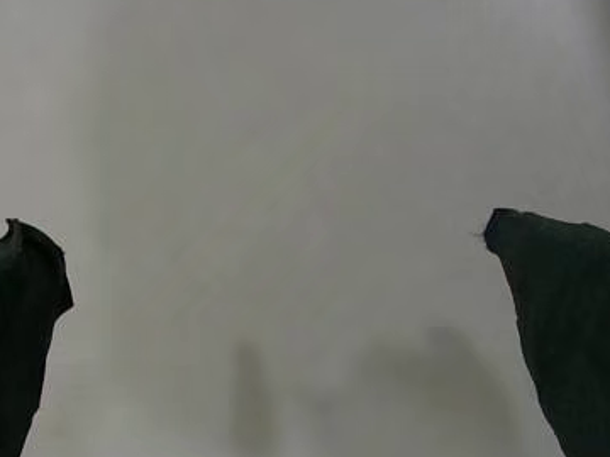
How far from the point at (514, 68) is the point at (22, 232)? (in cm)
16.6
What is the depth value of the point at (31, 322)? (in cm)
8.6
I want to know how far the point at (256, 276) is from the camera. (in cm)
24.3
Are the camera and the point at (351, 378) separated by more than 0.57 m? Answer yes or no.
No
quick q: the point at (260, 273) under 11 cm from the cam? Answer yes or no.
No
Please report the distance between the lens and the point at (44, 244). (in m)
0.093
